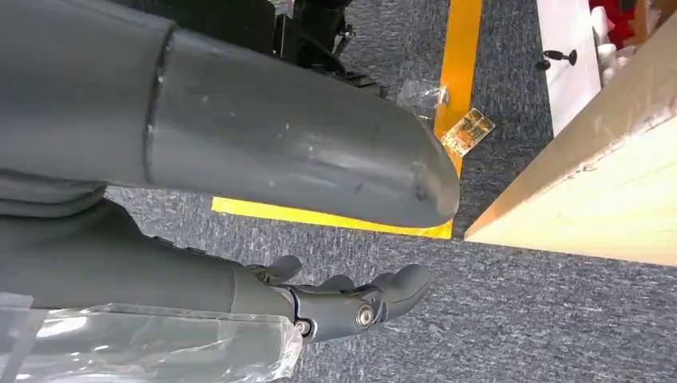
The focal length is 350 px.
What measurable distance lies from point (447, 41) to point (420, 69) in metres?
0.078

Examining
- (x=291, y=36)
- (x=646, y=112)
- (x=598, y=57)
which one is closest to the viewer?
(x=646, y=112)

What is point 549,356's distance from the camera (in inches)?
22.91

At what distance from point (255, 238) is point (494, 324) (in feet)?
1.676

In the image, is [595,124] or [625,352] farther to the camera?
[625,352]

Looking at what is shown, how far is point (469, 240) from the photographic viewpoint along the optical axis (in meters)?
0.634

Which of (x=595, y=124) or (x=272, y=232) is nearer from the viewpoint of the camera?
(x=595, y=124)

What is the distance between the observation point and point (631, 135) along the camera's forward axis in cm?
6.2

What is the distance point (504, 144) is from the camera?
650 mm

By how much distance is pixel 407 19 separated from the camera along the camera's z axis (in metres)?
0.743

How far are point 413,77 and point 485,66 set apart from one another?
0.466 ft

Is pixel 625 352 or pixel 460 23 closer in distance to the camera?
pixel 625 352

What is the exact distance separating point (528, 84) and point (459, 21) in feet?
0.638

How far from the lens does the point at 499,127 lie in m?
0.657

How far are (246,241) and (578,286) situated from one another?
65.0 centimetres

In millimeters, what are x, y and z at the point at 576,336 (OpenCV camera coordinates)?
(400, 240, 575)

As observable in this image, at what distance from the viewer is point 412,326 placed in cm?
65.1

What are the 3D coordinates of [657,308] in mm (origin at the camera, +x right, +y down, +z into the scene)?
(510, 184, 548)

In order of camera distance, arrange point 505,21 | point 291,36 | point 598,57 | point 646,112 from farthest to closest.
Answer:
point 505,21 → point 598,57 → point 291,36 → point 646,112

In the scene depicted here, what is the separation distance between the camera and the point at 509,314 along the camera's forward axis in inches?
23.90

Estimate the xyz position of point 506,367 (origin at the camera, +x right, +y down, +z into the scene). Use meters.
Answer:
(0.293, 0.304, 0.598)

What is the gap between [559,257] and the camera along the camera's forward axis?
0.595 metres

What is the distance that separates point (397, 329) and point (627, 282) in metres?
0.394
